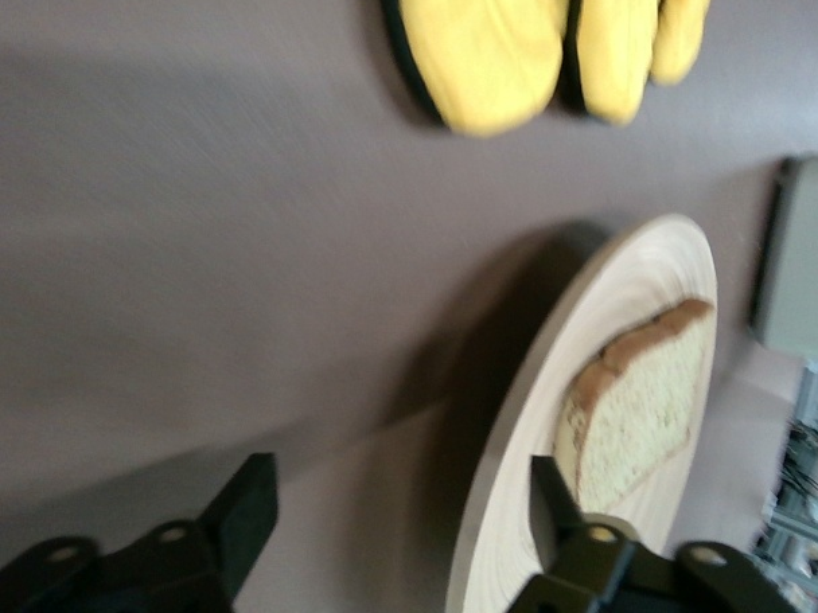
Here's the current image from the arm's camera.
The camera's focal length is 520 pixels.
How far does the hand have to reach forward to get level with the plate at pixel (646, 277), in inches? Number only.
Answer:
4.5
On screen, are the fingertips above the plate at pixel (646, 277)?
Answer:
no
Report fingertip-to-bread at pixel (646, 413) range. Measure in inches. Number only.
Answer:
7.5
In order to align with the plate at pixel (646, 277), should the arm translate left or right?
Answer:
right
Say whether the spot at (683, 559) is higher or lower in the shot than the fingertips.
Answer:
lower
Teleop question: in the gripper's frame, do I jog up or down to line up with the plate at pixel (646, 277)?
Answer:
up
